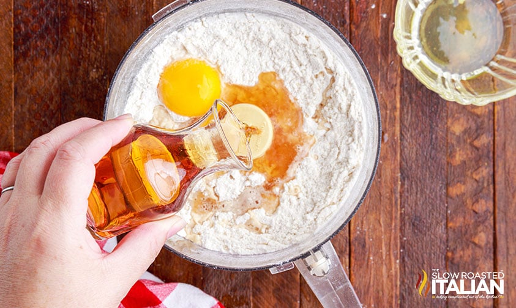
how long the glass measuring pitcher located at <163, 169> in real life
Answer in cm. 10.5
Planning a pinch grasp on the glass measuring pitcher located at <163, 169>: how wide is it? Answer in cm. 5.4
depth from camera for the glass measuring pitcher located at <163, 169>
Answer in cm. 37.2
